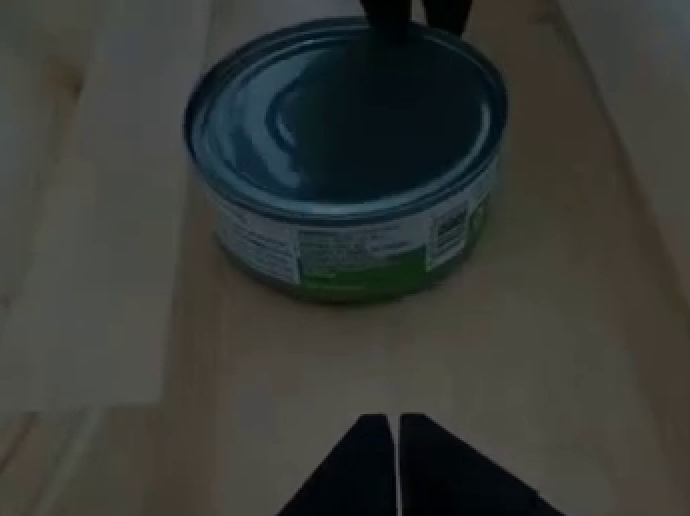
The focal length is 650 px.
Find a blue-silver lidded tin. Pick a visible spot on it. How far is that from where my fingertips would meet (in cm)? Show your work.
Where the fingertips would meet: at (401, 438), depth ≈ 10.9 cm
Blue-silver lidded tin: at (349, 155), depth ≈ 16.3 cm
Ahead = object depth − fingertip depth = 16.3 − 10.9 = 5.4 cm
Right of the fingertips ≈ -0.8 cm
Down from the fingertips ≈ -6.2 cm
Straight-line distance = √(ahead² + right² + down²) = √(5.4² + (-0.8)² + (-6.2)²) = 8.3 cm
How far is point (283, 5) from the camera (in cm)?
26.3
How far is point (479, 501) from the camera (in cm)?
7.2
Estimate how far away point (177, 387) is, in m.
0.162
